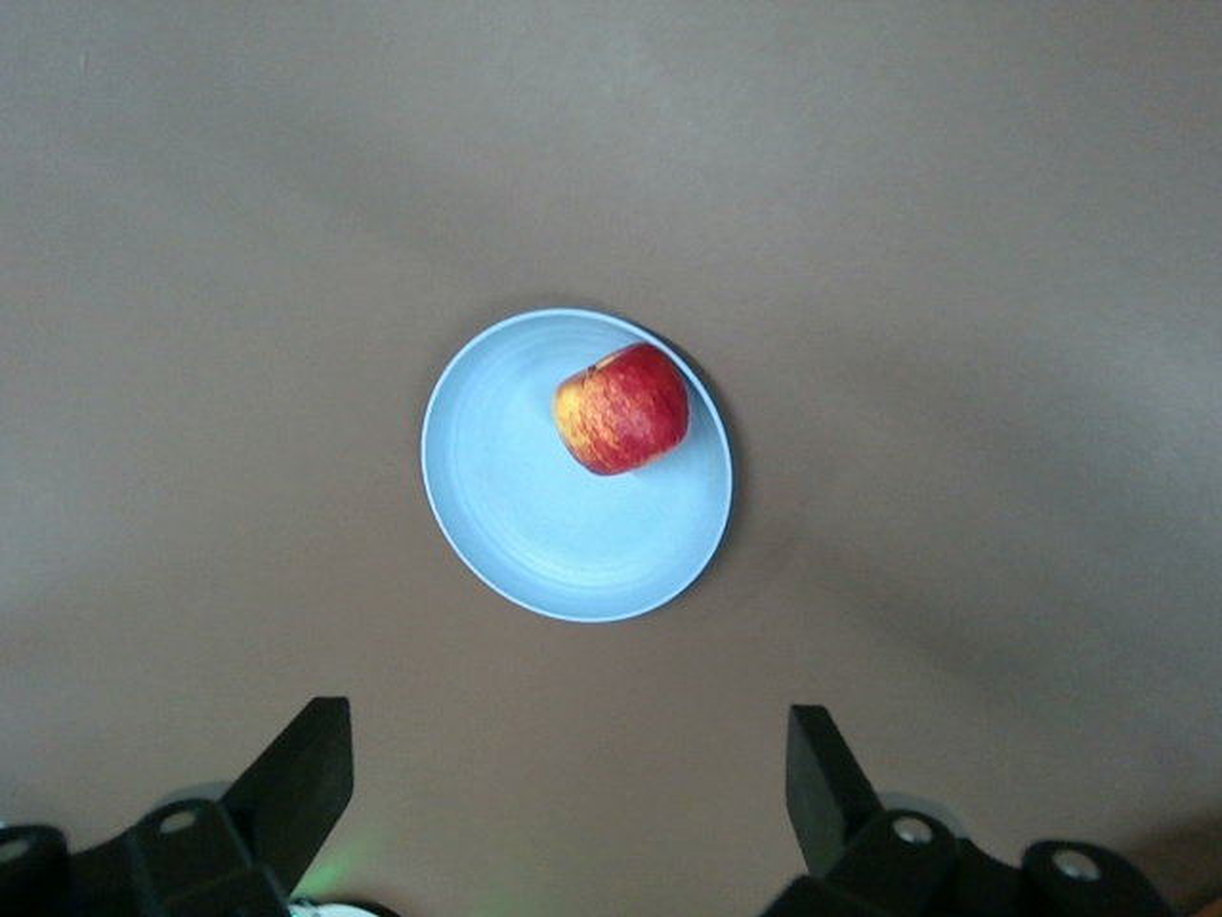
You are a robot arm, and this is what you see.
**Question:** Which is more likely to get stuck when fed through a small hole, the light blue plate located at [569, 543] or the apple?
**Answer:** the light blue plate

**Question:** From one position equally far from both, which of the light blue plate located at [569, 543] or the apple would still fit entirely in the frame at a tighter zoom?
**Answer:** the apple

